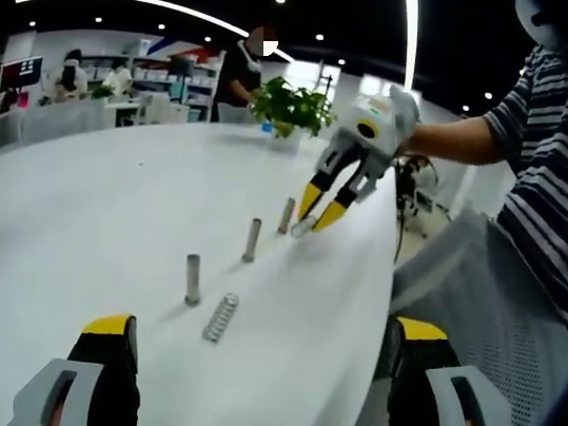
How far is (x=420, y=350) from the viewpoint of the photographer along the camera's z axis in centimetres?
6.8

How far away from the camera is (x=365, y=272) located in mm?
314

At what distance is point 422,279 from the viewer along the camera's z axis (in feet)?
0.94

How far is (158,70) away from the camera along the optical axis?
135.19 inches

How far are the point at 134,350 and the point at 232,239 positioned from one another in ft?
0.77

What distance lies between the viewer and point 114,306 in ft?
0.50

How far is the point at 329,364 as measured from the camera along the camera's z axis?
6.71 inches

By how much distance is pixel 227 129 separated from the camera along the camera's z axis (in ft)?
4.01

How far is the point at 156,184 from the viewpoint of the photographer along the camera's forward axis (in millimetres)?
395

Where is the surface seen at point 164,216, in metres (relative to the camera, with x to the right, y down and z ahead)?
(-0.181, 0.005, 0.308)

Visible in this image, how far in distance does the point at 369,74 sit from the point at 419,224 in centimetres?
332.9

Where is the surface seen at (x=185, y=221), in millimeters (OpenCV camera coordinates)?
(-146, 13, 312)

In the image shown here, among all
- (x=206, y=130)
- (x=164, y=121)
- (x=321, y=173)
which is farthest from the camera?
(x=164, y=121)

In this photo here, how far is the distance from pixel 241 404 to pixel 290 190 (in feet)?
1.53

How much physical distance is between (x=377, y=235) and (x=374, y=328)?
251 mm

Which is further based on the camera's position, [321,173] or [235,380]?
[321,173]

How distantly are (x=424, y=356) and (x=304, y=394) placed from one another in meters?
0.12

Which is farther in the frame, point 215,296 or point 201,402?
point 215,296

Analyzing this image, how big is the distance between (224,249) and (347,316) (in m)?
0.17

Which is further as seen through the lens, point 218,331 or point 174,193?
point 174,193

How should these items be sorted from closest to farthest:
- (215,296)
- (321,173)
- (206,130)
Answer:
1. (215,296)
2. (321,173)
3. (206,130)

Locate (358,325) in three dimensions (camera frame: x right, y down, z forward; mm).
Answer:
(86, 126, 221)

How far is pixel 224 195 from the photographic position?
1.387ft
